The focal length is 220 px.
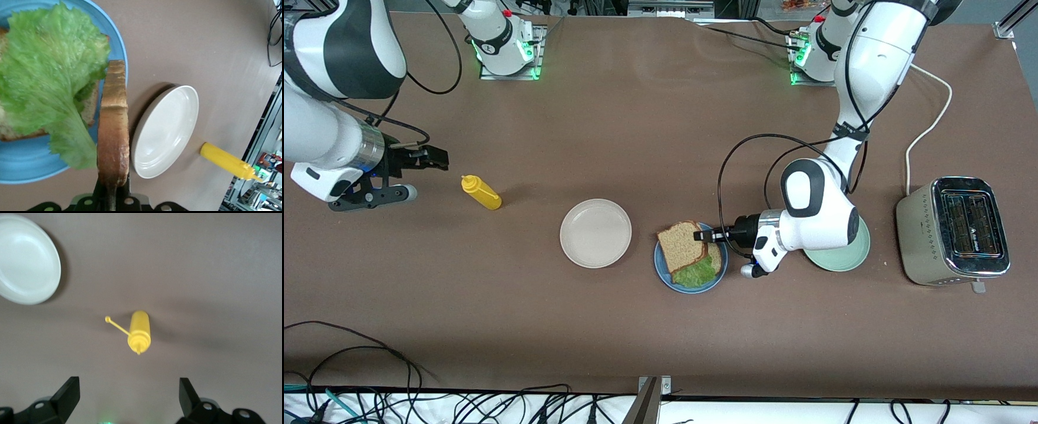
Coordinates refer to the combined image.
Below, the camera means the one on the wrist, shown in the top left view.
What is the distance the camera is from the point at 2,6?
0.169 m

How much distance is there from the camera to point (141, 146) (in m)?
0.438

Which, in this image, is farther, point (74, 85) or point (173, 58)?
point (173, 58)

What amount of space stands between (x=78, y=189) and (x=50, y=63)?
0.829 feet

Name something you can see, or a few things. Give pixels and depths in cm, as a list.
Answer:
- lettuce leaf (48, 82): 16.6 cm

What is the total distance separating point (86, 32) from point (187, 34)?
28.0cm

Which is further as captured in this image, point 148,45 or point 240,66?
point 240,66

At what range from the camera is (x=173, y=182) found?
66.3cm

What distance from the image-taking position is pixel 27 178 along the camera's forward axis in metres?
0.242

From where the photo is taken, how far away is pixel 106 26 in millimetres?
246

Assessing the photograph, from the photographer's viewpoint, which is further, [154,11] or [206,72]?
[206,72]

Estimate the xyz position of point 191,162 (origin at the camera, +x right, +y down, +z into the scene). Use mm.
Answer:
(158, 181, 720)

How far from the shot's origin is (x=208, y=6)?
435 mm

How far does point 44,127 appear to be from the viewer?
0.586ft

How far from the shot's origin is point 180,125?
1.717 ft

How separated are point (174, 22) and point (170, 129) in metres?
0.231

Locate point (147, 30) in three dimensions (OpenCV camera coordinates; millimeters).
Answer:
(9, -113, 332)

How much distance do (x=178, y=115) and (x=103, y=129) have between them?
385mm
